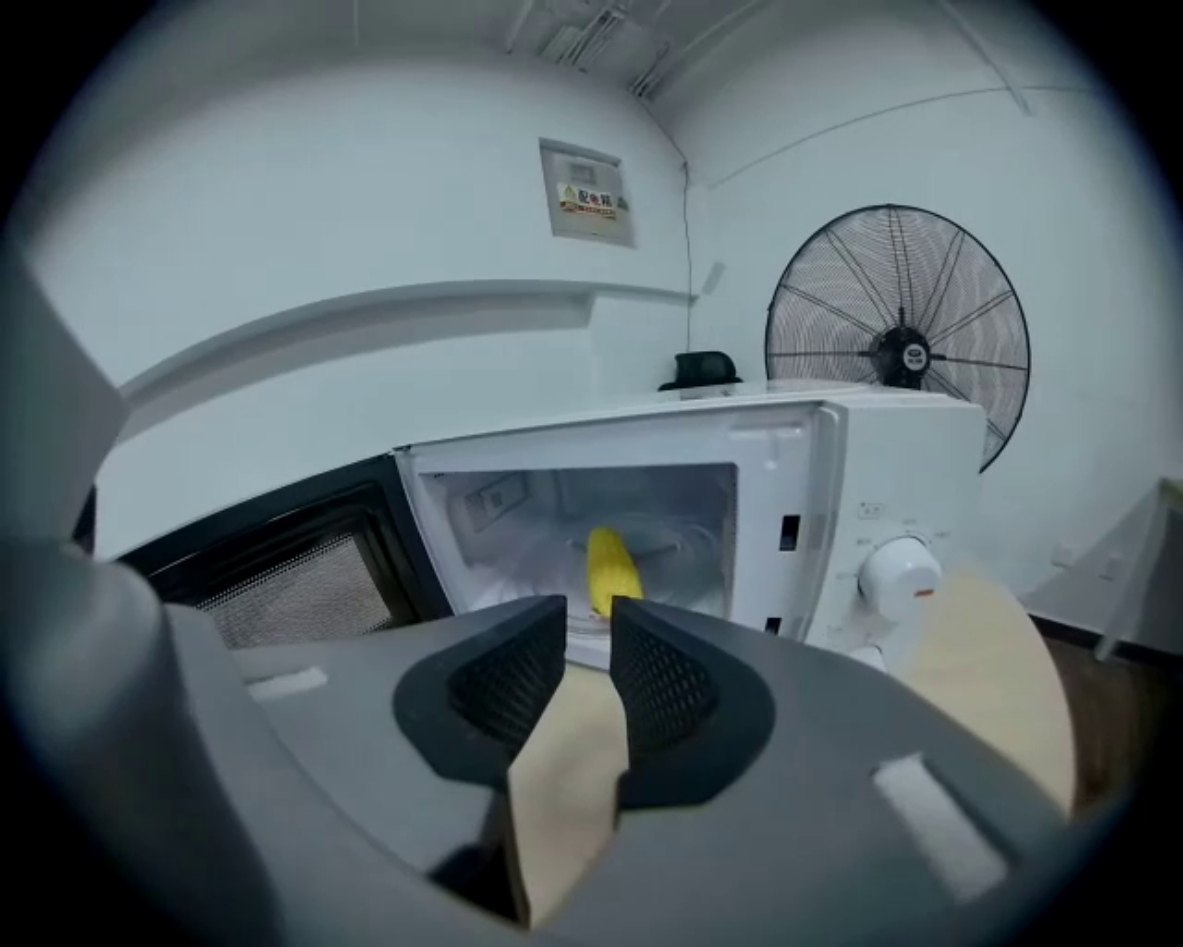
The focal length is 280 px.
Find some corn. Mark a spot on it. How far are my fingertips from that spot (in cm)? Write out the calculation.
Where the fingertips would meet: pixel (575, 596), depth ≈ 10.7 cm
Corn: pixel (610, 568), depth ≈ 26.3 cm
Ahead = object depth - fingertip depth = 26.3 - 10.7 = 15.6 cm
Right of the fingertips ≈ 2.5 cm
Down from the fingertips ≈ 4.8 cm
Total distance = √(ahead² + right² + down²) = √(15.6² + 2.5² + 4.8²) = 16.5 cm
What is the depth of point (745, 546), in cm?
15.2
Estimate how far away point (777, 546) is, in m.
0.144
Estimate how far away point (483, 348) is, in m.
1.003
